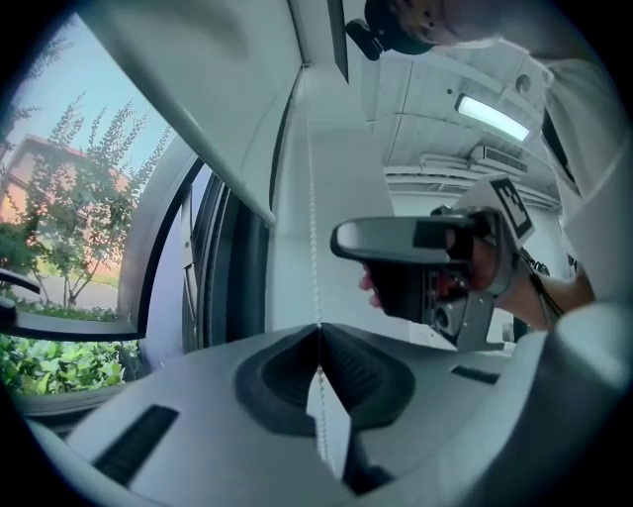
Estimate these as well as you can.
what depth is the beads near 314,242 at
(Unit: millimetres) Format: JSON Answer: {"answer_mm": 250}
Is the point at 302,260 at a shallower depth than the point at 374,258? Format: JSON Answer: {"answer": false}
Distance of the point at 199,209 from camera < 700 mm? Format: JSON Answer: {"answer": true}
